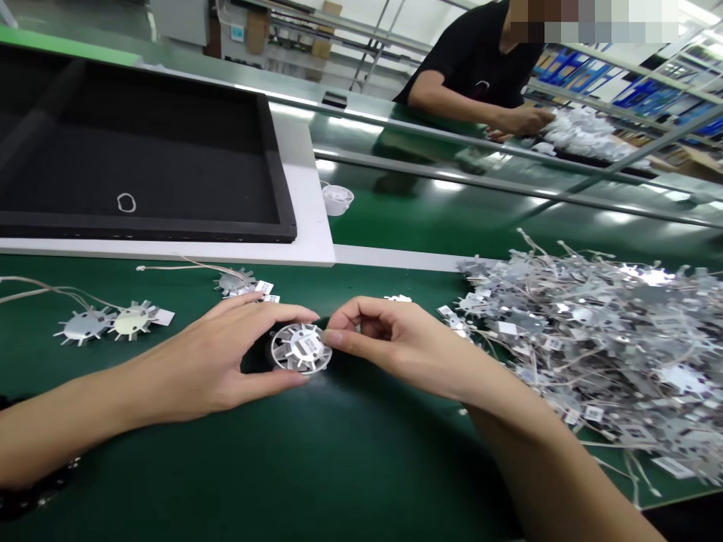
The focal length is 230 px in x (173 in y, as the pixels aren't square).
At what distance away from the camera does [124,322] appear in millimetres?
144

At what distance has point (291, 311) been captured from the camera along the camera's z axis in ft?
0.51

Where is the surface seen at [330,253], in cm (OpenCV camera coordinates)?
(-3.7, -2.8, 28.0)

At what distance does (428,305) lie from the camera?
31.4 centimetres

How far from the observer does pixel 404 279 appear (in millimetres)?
329

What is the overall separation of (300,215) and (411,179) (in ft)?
4.20

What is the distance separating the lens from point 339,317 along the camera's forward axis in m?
0.19

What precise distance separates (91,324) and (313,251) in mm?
223

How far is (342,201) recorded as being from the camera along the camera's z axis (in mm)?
346

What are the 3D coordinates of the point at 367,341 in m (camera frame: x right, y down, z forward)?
(0.003, 0.068, 0.177)

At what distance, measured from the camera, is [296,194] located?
1.024ft

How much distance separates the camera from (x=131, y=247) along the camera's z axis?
7.76 inches

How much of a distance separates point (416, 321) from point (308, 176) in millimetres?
308

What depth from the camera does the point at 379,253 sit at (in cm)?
32.5

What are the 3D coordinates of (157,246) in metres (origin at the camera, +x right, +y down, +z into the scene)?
(-0.217, -0.036, 0.205)
